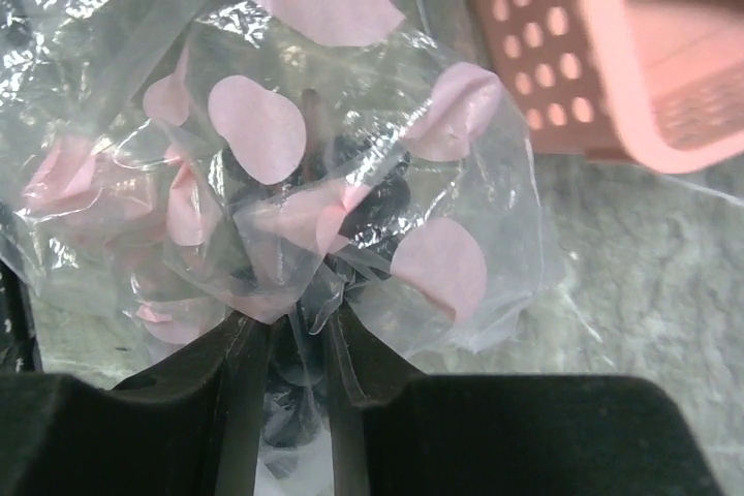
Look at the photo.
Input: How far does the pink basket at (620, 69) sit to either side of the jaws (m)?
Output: Right 0.086 m.
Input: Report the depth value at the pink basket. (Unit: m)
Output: 0.117 m.
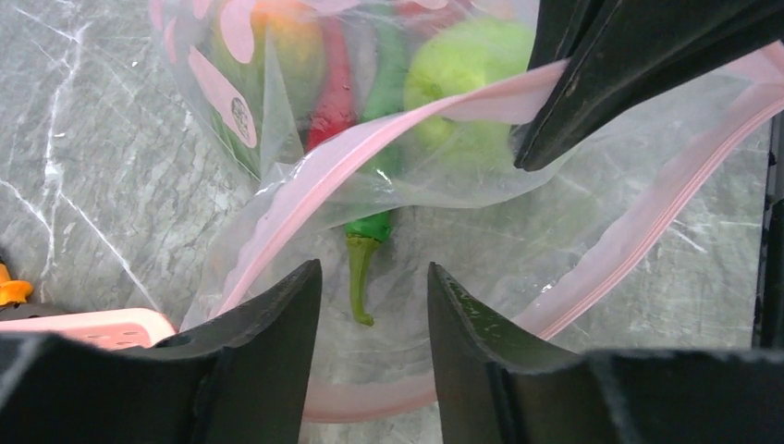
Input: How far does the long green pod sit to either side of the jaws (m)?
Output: Left 0.006 m.
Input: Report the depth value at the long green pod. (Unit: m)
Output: 0.202 m.
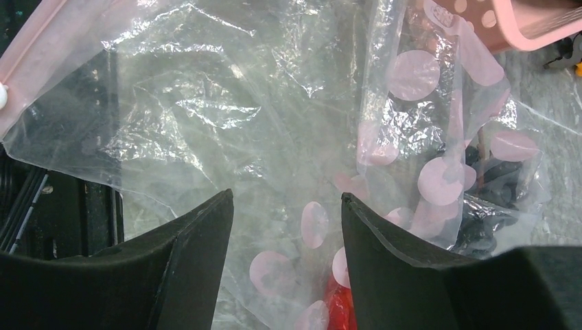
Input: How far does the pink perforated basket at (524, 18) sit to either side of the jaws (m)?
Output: Right 0.200 m.
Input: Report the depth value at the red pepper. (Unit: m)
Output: 0.185 m.
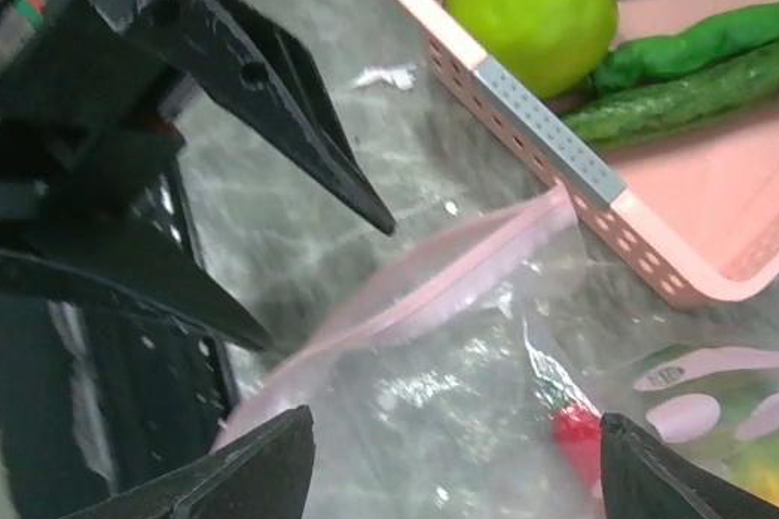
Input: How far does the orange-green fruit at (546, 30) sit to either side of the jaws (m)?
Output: Right 0.035 m.
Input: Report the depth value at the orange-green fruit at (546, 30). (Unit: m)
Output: 0.280 m.
